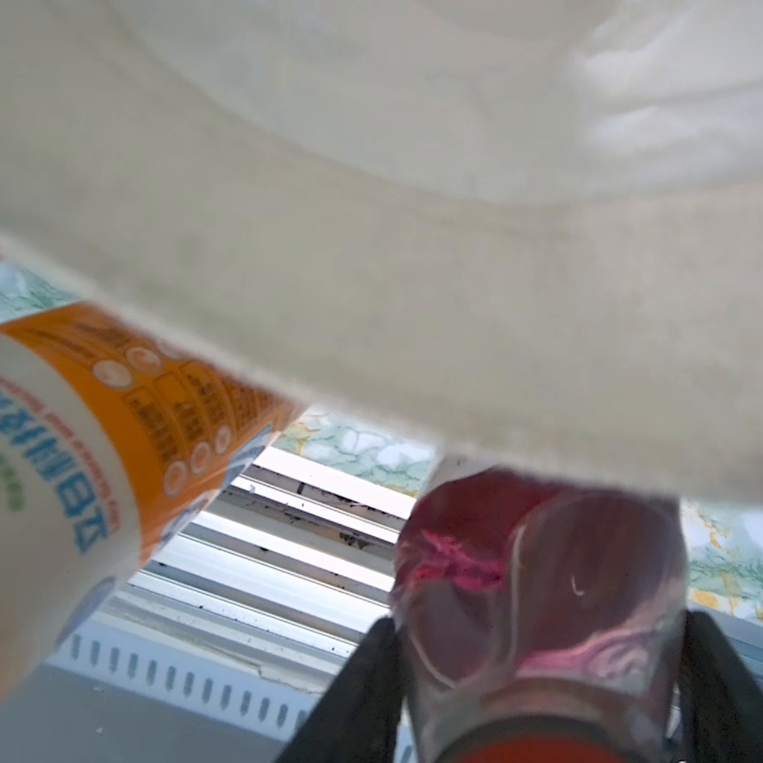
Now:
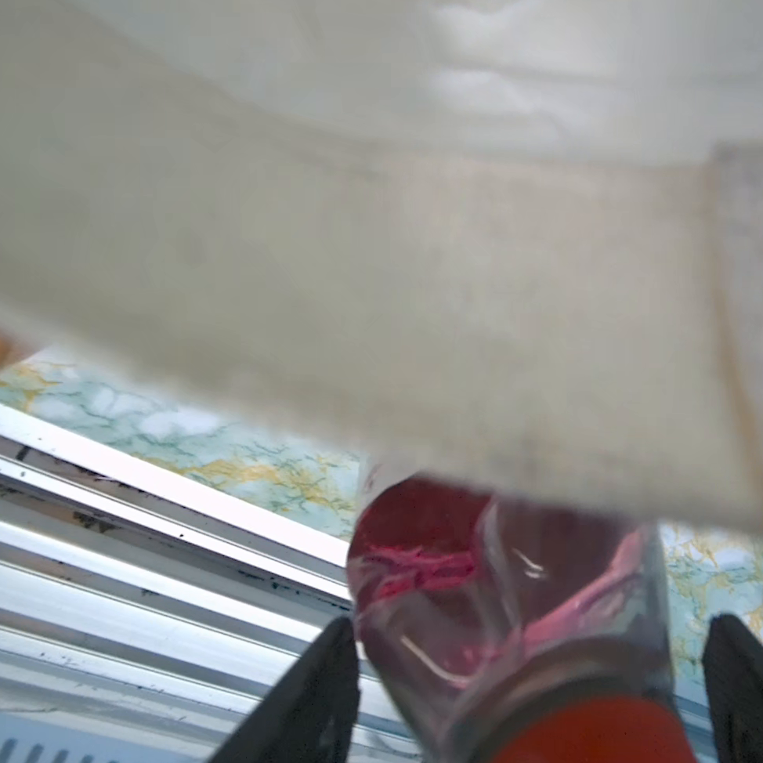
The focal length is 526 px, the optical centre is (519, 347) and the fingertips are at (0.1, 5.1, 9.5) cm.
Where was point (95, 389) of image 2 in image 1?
[343, 432]
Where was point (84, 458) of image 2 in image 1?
[341, 489]
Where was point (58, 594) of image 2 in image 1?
[337, 600]
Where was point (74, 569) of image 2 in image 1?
[345, 580]
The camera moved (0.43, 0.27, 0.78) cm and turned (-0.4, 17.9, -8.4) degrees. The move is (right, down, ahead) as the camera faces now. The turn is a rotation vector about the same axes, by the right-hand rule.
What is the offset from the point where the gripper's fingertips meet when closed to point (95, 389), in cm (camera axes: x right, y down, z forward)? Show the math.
In image 1: (343, 432)
Lens distortion: small, but non-square pixels can throw off triangulation
Depth ≈ 20.6 cm
Right of the camera ≈ -16.8 cm
Down from the camera ≈ 1.5 cm
Offset = (right, down, depth) - fingertips = (-16.8, 1.5, 20.6) - (0.1, 5.1, 9.5) = (-16.9, -3.6, 11.1) cm
Between the fingers? no
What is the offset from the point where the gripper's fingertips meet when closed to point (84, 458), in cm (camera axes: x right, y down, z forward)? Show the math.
In image 1: (341, 489)
Lens distortion: small, but non-square pixels can throw off triangulation
Depth ≈ 21.4 cm
Right of the camera ≈ -17.8 cm
Down from the camera ≈ 4.2 cm
Offset = (right, down, depth) - fingertips = (-17.8, 4.2, 21.4) - (0.1, 5.1, 9.5) = (-17.9, -0.9, 11.9) cm
Between the fingers? no
